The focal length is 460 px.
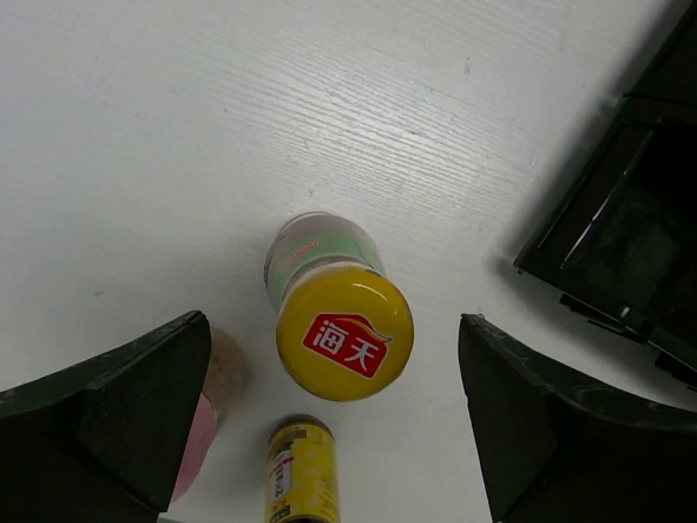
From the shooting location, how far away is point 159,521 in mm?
305

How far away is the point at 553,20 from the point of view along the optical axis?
293mm

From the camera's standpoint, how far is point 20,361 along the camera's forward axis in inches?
11.11

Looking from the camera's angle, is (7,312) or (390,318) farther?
(7,312)

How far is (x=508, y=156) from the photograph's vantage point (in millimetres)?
300

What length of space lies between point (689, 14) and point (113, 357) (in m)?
0.34

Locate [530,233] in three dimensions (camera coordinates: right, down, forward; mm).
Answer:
(121, -19, 307)

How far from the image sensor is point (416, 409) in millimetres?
314

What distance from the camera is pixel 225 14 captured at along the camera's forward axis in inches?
10.71

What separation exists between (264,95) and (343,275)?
20.7cm

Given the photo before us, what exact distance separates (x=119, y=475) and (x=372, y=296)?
6.5 centimetres

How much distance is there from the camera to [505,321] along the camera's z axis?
12.32 inches

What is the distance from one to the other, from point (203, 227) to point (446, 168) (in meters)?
0.16

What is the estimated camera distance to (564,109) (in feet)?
0.98

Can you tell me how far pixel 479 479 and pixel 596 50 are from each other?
300 millimetres

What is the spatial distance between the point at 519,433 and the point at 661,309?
0.29 metres

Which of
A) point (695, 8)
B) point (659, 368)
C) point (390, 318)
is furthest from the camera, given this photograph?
point (659, 368)

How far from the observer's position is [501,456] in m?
0.10

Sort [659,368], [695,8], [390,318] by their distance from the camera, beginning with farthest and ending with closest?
1. [659,368]
2. [695,8]
3. [390,318]

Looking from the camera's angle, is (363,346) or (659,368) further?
(659,368)

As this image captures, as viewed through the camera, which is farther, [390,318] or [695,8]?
[695,8]

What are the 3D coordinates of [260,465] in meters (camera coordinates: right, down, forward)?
(-0.059, 0.137, 0.306)

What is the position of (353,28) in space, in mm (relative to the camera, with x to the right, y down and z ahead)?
(3, -140, 281)
